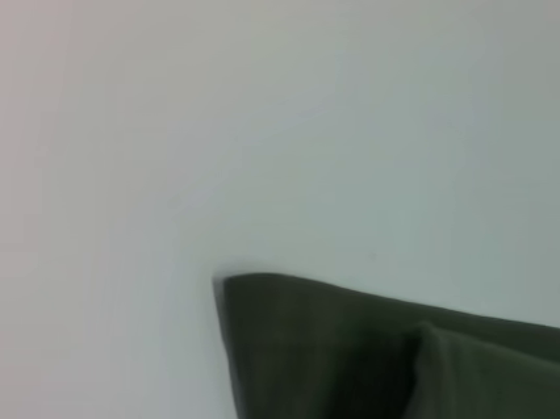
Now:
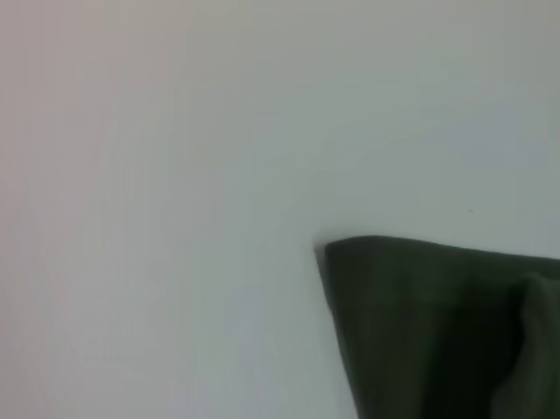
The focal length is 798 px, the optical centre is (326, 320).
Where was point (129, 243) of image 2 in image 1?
[23, 267]
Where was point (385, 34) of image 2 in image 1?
[303, 85]
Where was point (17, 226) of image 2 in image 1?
out of view
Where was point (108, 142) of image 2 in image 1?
[11, 163]
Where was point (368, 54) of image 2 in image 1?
[285, 102]
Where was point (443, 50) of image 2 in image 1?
[359, 106]
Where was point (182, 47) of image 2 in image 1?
[97, 77]
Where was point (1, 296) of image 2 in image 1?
out of view
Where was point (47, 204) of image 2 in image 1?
out of view
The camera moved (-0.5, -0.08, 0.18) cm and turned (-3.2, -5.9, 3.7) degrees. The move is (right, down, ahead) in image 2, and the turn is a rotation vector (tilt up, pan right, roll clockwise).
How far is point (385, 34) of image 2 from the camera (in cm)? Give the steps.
In image 1: (303, 85)
Lens distortion: small
Corrected for the turn = (303, 85) rotated by (3.2, 5.9, -3.7) degrees = (369, 35)
Shift in x = 369 - 385 = -16 px
Pixels from centre = 369 - 326 = 43 px
Depth = (focal length * move right - pixels from centre * move ahead) / shift = (798 * (-0.5) - 43 * 0.18) / (-16) = (-399 - 7.74) / (-16) = -406.74 / (-16) = 25.4 cm
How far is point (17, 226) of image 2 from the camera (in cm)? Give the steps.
In image 1: out of view, so can't triangulate
Estimated depth ≈ 18.1 cm
